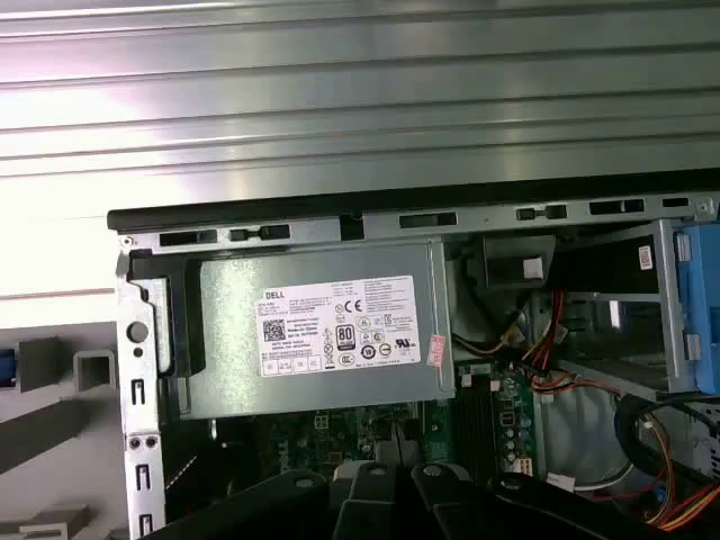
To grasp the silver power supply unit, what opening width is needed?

7.5 centimetres

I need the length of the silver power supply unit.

11.7 centimetres

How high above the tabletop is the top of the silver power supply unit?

15.6 centimetres

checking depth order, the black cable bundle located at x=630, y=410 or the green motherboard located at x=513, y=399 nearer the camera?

The black cable bundle

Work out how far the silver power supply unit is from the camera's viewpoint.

21.6 centimetres

